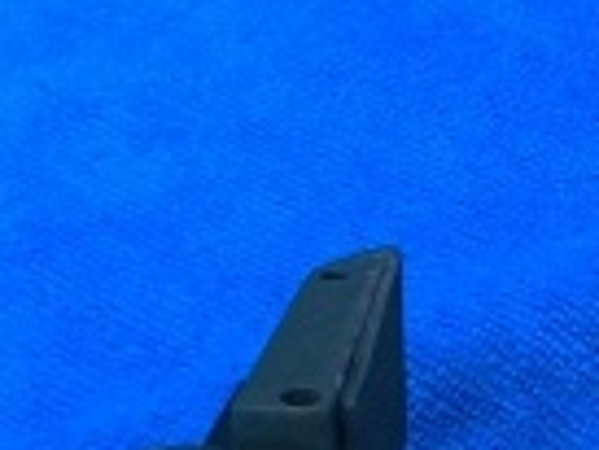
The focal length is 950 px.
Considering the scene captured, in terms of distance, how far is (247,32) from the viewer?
21.7cm

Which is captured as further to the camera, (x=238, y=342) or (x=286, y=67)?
(x=286, y=67)

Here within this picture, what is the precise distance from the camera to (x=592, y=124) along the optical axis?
185 millimetres

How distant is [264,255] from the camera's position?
178mm

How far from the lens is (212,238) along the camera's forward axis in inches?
7.18

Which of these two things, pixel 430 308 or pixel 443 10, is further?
pixel 443 10

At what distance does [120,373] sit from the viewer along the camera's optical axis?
16.6 cm

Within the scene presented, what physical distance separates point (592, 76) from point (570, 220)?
4.0 cm

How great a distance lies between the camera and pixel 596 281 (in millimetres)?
157

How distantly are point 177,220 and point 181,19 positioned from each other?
0.057 meters

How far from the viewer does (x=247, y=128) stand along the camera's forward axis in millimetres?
199

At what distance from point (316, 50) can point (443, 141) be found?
38mm

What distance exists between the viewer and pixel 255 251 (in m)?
0.179

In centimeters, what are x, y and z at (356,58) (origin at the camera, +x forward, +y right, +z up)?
(20.7, 1.3, 3.5)

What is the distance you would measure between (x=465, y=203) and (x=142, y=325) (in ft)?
0.202

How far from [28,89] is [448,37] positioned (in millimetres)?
87

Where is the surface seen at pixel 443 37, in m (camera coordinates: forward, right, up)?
(0.207, 0.032, 0.041)

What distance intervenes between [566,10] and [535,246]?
0.221 feet

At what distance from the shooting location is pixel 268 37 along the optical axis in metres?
0.215

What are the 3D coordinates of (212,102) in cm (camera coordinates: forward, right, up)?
(20.4, -1.6, 2.5)

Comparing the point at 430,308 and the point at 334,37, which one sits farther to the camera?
the point at 334,37
